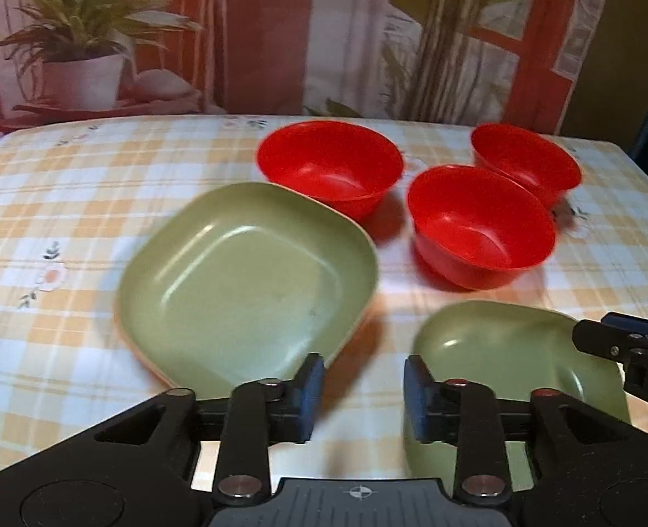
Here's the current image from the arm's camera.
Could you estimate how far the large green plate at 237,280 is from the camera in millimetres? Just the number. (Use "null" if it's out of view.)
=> 281
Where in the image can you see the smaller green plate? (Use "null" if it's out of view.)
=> 502,357
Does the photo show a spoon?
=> Nope
